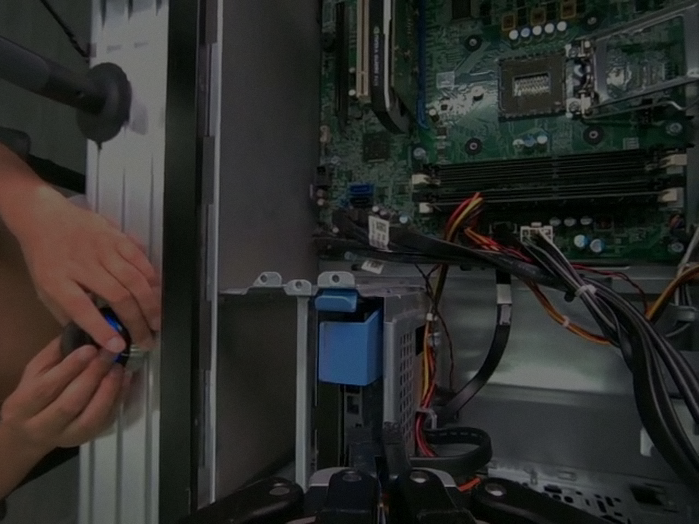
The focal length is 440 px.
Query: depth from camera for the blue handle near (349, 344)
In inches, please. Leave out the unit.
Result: 7.2
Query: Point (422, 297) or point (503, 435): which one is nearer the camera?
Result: point (422, 297)
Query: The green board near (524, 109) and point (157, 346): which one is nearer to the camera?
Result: green board near (524, 109)
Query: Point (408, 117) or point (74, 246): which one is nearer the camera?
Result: point (408, 117)
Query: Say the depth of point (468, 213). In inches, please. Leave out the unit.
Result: 9.5
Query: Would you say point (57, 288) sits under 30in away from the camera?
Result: yep
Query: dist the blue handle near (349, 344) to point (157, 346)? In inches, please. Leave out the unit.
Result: 12.4
